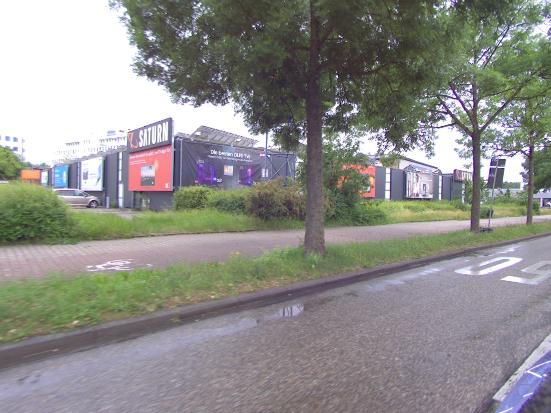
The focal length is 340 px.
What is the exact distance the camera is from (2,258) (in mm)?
6754

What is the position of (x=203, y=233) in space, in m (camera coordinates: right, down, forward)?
(-2.51, 0.92, 11.81)

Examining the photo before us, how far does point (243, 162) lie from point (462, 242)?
16.6 meters

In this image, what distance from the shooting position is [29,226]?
869 centimetres

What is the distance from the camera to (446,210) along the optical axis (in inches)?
1079

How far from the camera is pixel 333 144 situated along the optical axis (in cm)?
1889

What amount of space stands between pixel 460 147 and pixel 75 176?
41260mm

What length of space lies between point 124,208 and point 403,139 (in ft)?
77.7

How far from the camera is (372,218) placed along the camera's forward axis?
19869 mm

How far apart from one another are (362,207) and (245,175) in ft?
32.1

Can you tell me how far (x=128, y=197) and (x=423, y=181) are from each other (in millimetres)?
36828

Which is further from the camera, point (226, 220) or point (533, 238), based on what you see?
point (533, 238)

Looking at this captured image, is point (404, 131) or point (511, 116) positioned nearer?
point (404, 131)

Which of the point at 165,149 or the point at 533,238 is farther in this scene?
the point at 165,149

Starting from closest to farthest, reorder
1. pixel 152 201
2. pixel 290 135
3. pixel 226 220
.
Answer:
pixel 290 135 < pixel 226 220 < pixel 152 201

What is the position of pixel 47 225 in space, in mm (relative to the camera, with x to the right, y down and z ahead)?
(-6064, 476, 8874)

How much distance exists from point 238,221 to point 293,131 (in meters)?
4.48

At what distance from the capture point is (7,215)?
8.36m

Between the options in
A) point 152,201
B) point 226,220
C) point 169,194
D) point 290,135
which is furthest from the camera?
point 152,201

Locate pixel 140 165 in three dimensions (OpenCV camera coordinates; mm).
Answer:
(-10244, -3021, 25493)

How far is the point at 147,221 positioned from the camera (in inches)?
512

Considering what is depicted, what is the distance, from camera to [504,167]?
49.7 ft

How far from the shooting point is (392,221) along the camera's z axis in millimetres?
21031
